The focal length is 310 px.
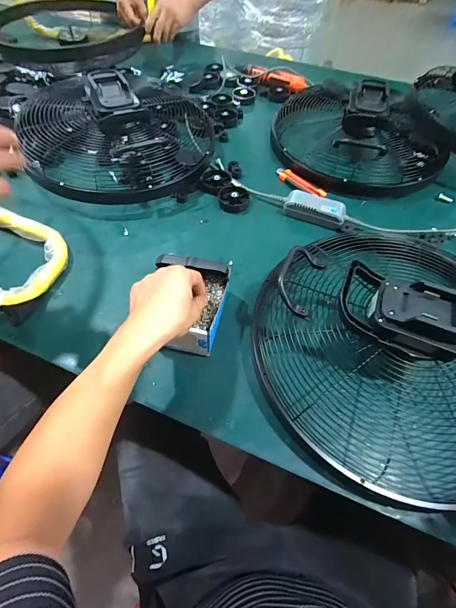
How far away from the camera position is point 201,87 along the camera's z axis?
3.075 feet

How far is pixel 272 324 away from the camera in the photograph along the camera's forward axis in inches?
20.42

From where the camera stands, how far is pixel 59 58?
3.044ft

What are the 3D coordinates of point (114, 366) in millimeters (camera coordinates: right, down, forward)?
(-117, 64, 317)

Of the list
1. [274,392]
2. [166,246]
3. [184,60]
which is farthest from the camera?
[184,60]

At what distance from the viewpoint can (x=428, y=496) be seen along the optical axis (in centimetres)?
38.5

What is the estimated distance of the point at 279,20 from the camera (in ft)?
5.859

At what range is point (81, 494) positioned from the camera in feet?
0.982

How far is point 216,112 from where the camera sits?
2.763ft

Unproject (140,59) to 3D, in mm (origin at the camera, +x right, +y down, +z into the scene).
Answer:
(-277, -772, 972)

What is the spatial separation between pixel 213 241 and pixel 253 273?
116 millimetres

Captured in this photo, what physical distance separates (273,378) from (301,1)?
2162 mm

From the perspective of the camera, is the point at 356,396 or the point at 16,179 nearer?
the point at 356,396

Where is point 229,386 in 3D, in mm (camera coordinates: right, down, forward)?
(3, 124, 461)

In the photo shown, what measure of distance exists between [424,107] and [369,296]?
1.926 ft

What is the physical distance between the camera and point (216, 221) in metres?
0.655

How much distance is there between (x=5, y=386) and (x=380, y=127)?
99.7 centimetres

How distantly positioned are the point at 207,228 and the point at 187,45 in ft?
3.060

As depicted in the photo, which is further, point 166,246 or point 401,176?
point 401,176

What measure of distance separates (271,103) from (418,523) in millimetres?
1017

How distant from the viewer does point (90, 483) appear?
30.9cm

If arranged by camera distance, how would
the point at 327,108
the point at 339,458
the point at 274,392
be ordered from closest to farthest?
1. the point at 339,458
2. the point at 274,392
3. the point at 327,108
